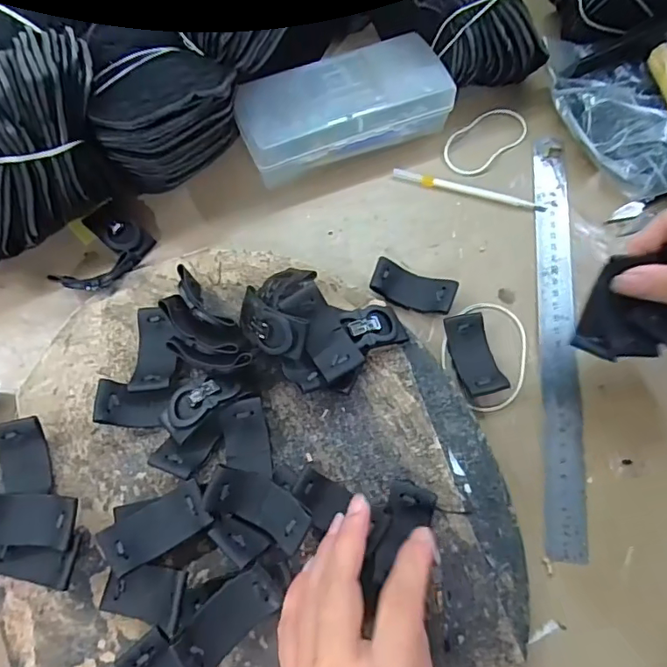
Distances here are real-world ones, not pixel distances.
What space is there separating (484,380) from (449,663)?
16.1 cm

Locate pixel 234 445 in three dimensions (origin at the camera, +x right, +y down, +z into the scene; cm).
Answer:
(-6.0, 6.7, 31.5)

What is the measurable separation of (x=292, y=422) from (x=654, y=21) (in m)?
0.410

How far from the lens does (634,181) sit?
37.7cm

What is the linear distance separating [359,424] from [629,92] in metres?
0.328

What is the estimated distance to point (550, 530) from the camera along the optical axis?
31.5 centimetres

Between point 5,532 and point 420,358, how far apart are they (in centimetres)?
25.7

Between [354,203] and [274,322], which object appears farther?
[354,203]

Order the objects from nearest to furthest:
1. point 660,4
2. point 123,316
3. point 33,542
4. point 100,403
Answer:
point 33,542 → point 100,403 → point 123,316 → point 660,4

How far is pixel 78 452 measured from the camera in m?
0.319

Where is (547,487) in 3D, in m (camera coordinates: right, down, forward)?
(0.133, 0.096, 0.324)

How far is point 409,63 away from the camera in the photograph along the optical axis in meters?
0.393

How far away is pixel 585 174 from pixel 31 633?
478 mm

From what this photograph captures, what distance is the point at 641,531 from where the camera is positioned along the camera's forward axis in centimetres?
31.6

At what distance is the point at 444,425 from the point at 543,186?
0.210 m

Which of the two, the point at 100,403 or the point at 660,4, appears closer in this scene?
the point at 100,403

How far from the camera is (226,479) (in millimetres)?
279

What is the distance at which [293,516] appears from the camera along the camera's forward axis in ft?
0.923

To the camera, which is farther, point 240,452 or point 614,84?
point 614,84

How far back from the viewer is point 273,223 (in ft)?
1.294

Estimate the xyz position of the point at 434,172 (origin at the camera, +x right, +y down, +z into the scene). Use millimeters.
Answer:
(79, -126, 409)

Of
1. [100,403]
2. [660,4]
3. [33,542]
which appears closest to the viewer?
[33,542]

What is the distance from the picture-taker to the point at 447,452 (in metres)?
0.319
